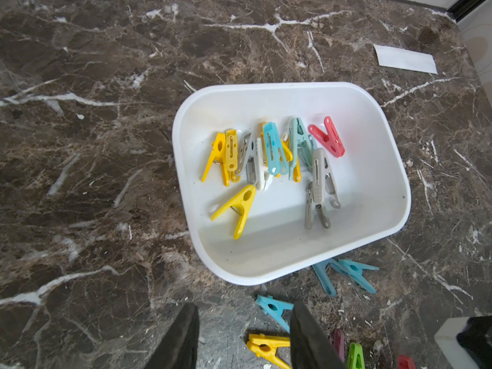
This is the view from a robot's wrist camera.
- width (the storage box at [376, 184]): 169mm
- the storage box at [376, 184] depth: 279mm
